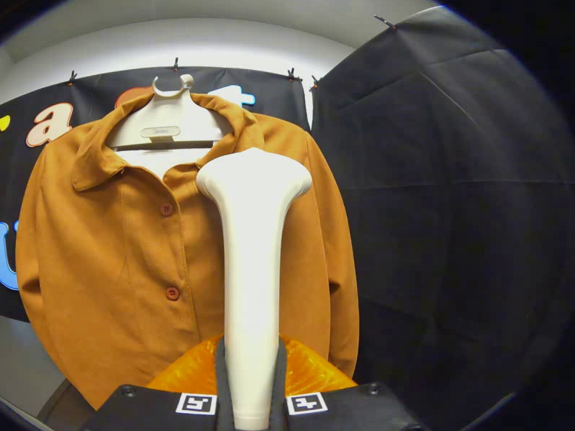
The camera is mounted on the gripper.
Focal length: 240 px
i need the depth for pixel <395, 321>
Around 0.585 m.
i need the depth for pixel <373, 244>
Around 0.731 m.
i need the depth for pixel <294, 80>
Around 1.117 m.
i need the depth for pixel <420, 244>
Around 0.570 m.
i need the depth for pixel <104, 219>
Around 0.207 m.
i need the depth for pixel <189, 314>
Around 0.219 m.
